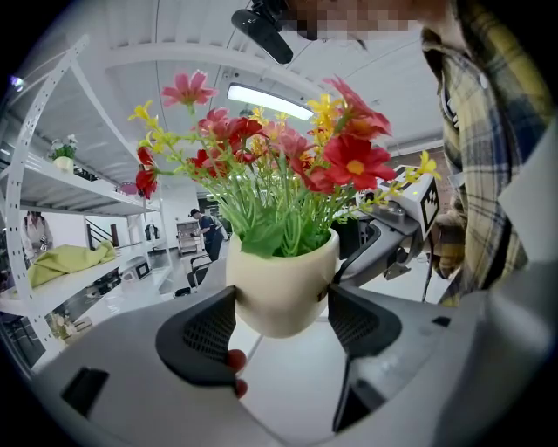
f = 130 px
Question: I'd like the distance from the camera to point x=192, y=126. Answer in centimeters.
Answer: approx. 179.0 cm

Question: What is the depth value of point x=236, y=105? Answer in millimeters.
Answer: approx. 1601 mm

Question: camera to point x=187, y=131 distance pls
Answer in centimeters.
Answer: approx. 188.3 cm

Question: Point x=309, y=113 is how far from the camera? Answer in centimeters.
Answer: approx. 157.8 cm

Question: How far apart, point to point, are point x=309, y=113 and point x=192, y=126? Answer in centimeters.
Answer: approx. 204.4 cm

